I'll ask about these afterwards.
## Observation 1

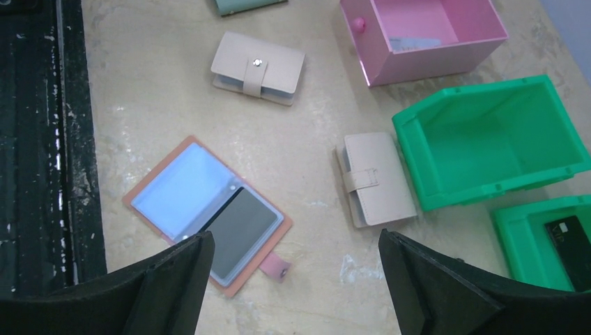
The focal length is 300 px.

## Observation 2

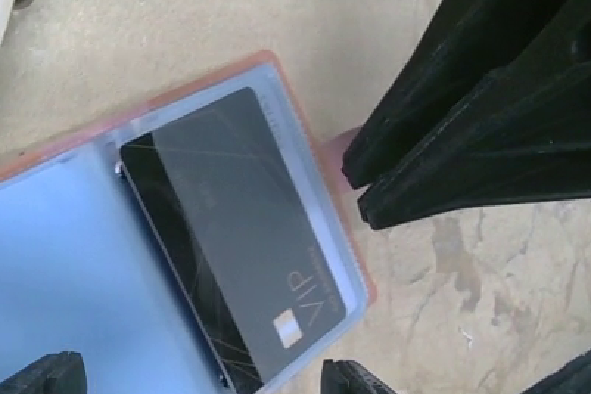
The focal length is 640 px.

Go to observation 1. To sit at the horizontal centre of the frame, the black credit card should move left.
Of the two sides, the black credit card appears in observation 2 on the left.
